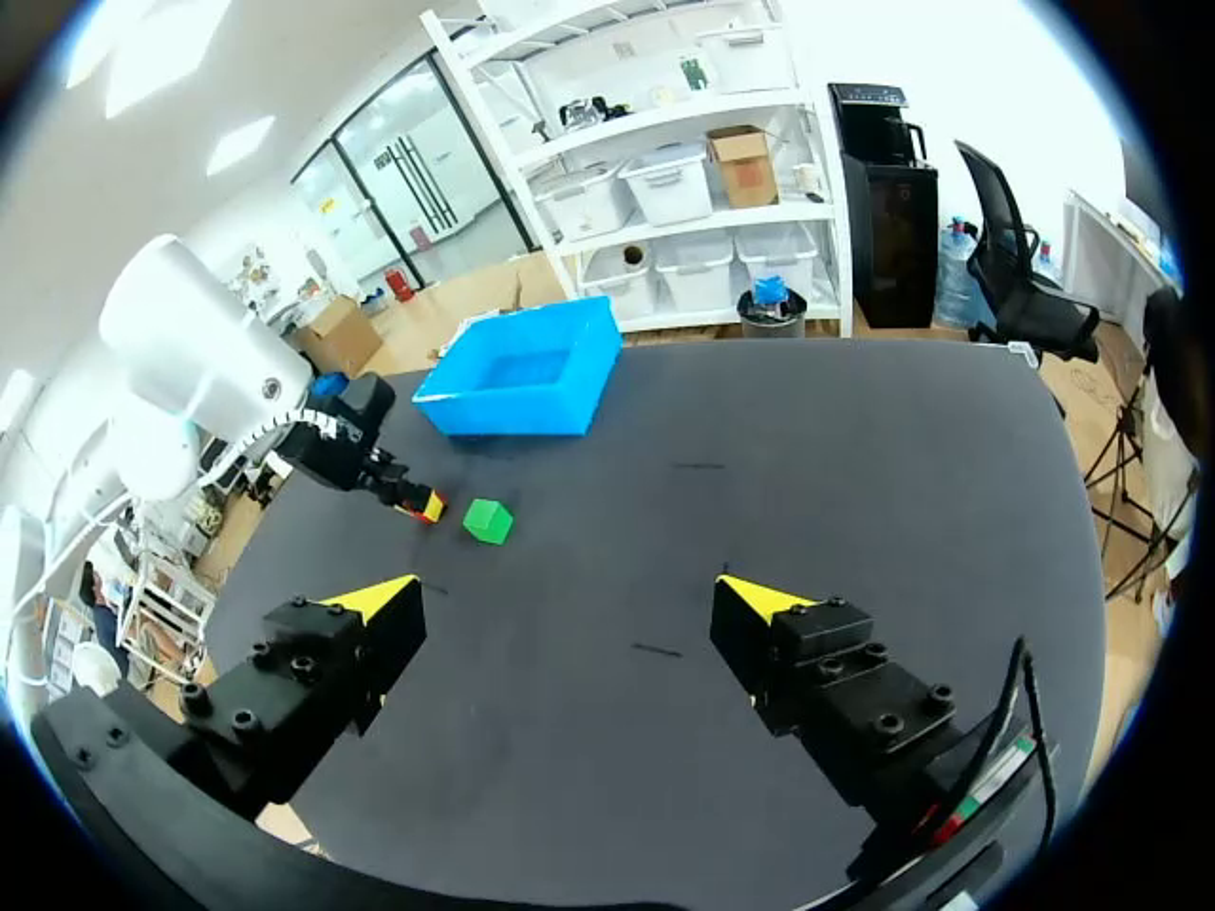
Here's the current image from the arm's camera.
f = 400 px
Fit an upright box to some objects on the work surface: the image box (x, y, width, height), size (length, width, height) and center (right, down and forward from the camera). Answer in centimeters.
- green cube: [463, 499, 50, 46], [3.3, 3.1, 2.7], [-10.8, 6.5, 35.9] cm

